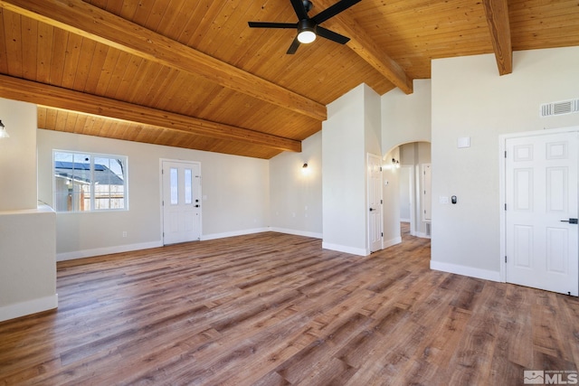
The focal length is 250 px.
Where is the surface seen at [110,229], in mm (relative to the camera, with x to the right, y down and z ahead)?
(-3960, 802, 5559)

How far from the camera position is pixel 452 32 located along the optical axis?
11.4ft

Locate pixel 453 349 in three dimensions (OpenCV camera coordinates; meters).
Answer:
(1.38, 1.32, 2.11)

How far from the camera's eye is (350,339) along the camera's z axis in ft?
7.41

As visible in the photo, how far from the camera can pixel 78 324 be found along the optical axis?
8.36 feet

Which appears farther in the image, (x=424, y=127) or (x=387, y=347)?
(x=424, y=127)

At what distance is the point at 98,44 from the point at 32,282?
2.95 m

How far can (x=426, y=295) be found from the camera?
10.6 ft

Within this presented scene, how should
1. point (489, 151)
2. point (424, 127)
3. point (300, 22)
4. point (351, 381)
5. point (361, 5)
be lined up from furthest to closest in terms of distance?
point (424, 127) > point (489, 151) > point (361, 5) > point (300, 22) > point (351, 381)

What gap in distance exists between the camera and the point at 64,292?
11.0ft

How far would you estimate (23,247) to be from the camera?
9.05ft

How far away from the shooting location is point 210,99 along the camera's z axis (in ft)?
15.7

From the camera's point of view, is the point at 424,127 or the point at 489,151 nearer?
the point at 489,151

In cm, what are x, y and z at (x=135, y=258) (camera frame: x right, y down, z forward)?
(-313, 134, 508)

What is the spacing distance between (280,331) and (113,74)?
4.20 m

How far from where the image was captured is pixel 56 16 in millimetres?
2520

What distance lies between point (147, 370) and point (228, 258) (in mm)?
3194

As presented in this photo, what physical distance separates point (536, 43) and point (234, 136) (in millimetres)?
5359

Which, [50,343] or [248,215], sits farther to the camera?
[248,215]

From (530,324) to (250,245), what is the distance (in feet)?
16.9

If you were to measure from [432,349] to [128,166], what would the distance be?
6495 millimetres

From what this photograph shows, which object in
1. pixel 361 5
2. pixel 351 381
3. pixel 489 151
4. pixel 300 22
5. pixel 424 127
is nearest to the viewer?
pixel 351 381

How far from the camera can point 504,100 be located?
3662 millimetres
